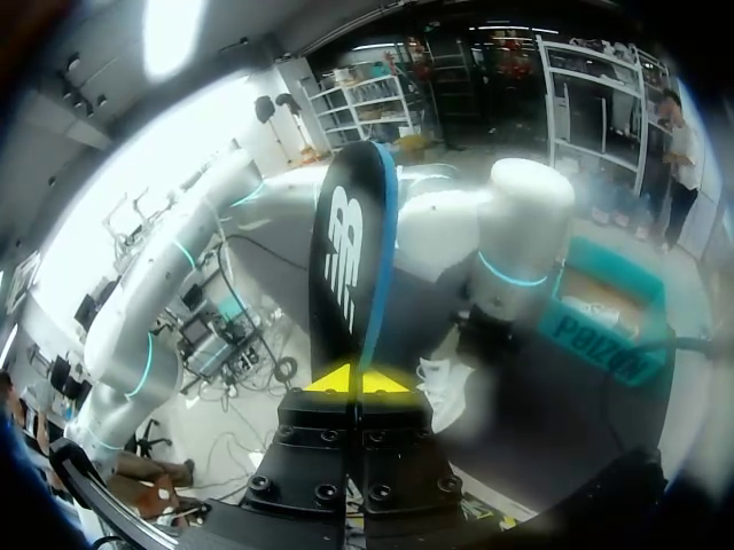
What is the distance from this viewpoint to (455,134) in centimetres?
379.9

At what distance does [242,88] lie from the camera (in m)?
3.089

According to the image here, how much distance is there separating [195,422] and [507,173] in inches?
96.18

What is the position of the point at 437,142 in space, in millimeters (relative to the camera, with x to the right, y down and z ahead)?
(1206, -2108, 3218)

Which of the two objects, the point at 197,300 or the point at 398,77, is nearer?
the point at 197,300

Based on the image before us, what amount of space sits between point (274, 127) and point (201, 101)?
1638 millimetres

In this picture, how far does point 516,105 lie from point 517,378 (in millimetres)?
5173

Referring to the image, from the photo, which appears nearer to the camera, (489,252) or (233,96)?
(489,252)

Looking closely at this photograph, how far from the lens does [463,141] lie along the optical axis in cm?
347.0

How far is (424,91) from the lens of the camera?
275.2 cm

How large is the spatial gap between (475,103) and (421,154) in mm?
2378

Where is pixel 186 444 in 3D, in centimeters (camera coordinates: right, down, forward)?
(-152.0, 145.6, 132.1)

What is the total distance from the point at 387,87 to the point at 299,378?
3802 millimetres

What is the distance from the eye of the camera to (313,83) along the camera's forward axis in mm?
3932

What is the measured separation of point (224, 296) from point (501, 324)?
9.565ft

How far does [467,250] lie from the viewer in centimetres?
25.4

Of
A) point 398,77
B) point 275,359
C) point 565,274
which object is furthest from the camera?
point 398,77

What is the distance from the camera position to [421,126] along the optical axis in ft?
10.011

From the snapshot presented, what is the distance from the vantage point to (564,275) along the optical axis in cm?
58.0

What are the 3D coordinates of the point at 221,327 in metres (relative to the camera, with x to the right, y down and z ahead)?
(-1.291, 0.461, 1.975)

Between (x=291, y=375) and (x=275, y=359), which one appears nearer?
(x=291, y=375)

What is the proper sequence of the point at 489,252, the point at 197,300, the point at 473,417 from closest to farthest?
the point at 489,252 → the point at 473,417 → the point at 197,300

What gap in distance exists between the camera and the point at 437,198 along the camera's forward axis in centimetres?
24.4
